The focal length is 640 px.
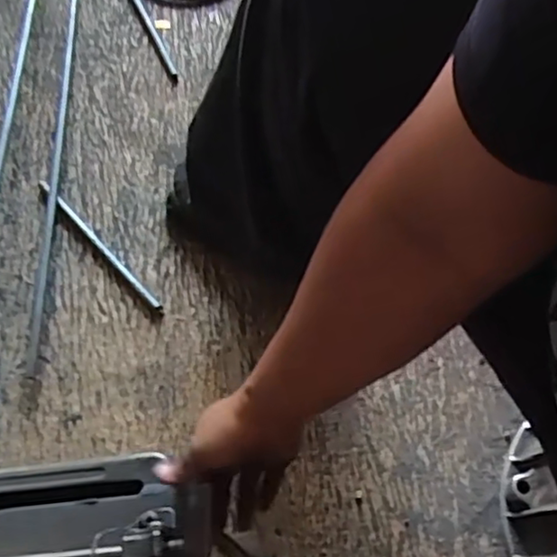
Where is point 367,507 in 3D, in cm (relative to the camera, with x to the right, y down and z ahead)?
(9.0, 23.3, 64.8)

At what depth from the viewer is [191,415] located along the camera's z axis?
697 mm

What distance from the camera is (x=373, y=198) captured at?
1.093ft

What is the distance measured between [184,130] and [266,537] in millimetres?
542

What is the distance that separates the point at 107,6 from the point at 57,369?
0.596 m

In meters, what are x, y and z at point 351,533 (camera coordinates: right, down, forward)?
(0.073, 0.254, 0.637)

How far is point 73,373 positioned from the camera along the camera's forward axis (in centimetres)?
72.5

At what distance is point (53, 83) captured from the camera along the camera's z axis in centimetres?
92.9

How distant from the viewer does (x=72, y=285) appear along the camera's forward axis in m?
0.777

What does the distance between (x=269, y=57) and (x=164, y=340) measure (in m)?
0.410

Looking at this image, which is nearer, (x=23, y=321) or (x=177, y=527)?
(x=177, y=527)

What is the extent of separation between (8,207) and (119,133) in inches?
7.01

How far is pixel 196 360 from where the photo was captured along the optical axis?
728 millimetres

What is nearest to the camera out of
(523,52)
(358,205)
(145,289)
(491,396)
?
(523,52)

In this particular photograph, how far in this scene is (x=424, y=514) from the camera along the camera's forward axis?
25.37 inches

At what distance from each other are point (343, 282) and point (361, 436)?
1.193ft

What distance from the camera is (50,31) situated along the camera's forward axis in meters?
0.974

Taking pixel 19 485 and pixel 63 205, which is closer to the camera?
pixel 19 485

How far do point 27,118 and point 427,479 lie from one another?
0.707m

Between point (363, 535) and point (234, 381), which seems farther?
point (234, 381)

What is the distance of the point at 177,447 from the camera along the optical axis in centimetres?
68.2

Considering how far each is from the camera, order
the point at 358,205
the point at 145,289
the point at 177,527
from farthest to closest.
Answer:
the point at 145,289 > the point at 177,527 > the point at 358,205

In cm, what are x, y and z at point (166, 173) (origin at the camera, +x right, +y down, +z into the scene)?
(-14.9, -14.0, 85.2)
